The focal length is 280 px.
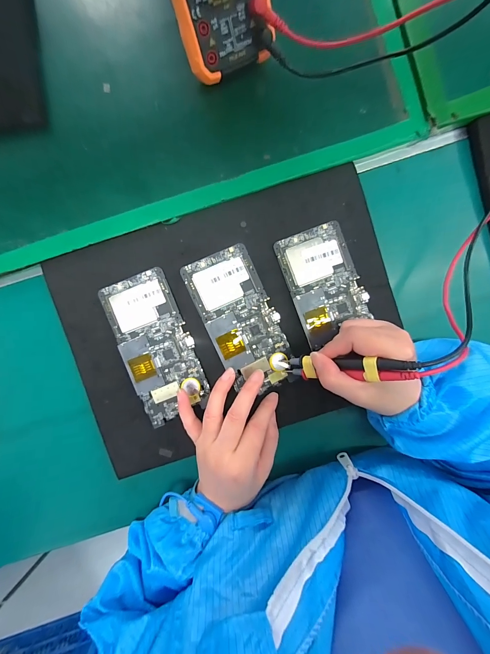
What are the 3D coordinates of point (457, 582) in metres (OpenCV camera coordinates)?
(0.121, 0.145, 0.160)

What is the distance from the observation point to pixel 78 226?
0.288 m

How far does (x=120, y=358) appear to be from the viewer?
11.67 inches

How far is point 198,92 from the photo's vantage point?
0.947 ft

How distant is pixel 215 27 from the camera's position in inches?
9.55

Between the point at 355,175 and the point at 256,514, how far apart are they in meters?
0.358

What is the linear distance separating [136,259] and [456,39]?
15.53 inches

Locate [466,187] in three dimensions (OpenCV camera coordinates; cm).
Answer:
(24.2, -15.1, 30.6)

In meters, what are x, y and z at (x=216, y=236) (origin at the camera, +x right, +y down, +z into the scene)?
(-0.030, -0.095, 0.296)

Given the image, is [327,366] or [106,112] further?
[106,112]

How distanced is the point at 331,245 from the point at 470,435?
0.214 meters

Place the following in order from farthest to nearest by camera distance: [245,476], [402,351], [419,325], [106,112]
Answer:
[419,325], [106,112], [245,476], [402,351]

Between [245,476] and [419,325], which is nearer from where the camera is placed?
[245,476]

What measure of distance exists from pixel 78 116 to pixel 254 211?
0.658 ft

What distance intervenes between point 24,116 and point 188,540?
45.2cm

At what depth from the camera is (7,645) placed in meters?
1.009

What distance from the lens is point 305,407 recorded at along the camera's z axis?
31.3cm

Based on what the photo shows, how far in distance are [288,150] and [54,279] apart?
0.280 meters

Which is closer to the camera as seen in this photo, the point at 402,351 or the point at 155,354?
the point at 402,351

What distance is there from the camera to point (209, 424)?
10.20 inches

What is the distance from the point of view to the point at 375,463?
0.910 ft

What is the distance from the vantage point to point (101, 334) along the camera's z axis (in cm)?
29.8

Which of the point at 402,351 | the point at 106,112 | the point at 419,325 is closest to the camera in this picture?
the point at 402,351
